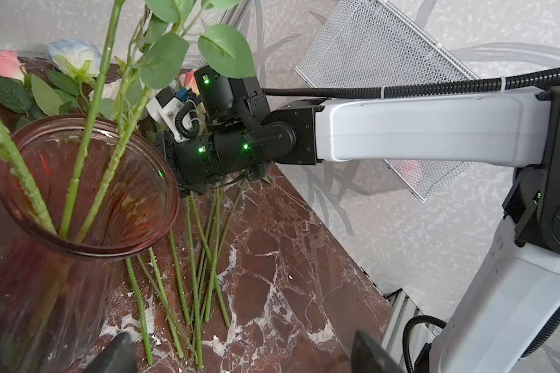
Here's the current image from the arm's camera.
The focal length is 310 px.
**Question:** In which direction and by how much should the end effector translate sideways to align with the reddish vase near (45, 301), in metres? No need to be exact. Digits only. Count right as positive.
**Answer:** -0.13

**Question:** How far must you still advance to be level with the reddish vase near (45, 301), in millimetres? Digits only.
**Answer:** 88

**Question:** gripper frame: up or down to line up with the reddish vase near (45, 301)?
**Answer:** down

